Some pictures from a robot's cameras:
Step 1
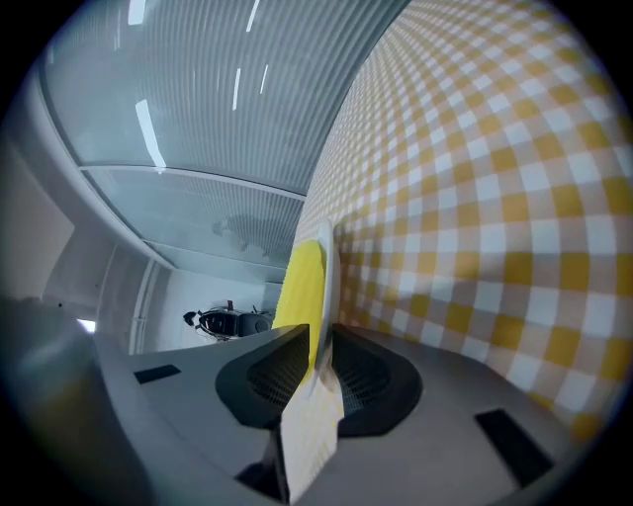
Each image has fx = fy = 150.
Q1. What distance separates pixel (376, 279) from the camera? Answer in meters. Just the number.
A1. 0.098

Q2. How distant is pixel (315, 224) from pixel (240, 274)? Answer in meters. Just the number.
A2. 2.044

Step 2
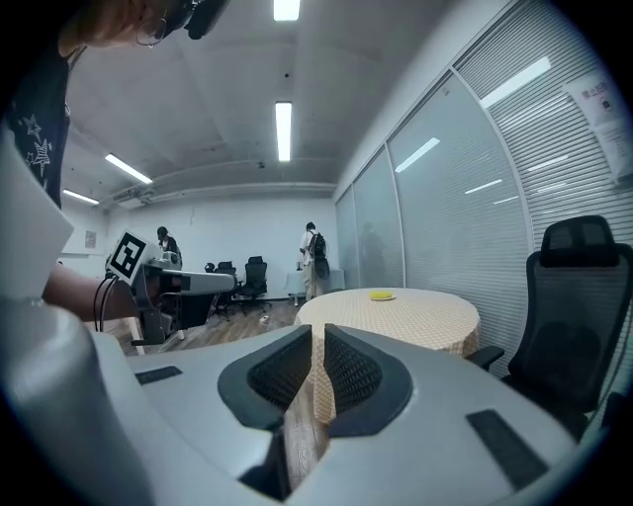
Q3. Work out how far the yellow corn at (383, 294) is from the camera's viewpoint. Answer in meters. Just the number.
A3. 0.969

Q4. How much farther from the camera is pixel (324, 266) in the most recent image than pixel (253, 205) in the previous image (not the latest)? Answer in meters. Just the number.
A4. 2.094

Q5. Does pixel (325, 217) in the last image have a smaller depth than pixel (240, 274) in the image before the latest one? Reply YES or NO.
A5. NO

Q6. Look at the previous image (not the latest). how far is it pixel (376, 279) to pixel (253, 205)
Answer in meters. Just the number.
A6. 0.815

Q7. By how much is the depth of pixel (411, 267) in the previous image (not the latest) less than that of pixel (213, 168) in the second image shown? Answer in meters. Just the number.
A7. 3.059

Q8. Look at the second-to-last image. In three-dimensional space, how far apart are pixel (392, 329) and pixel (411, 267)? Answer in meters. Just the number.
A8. 0.042

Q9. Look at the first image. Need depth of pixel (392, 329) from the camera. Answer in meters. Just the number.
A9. 0.083

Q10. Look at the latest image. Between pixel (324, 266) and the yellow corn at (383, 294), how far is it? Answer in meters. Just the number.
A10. 1.911

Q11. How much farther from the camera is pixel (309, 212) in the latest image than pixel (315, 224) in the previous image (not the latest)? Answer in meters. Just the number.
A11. 3.422

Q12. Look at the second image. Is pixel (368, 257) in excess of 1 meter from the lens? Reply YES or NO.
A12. YES

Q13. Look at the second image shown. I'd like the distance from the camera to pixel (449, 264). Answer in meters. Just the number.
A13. 0.916

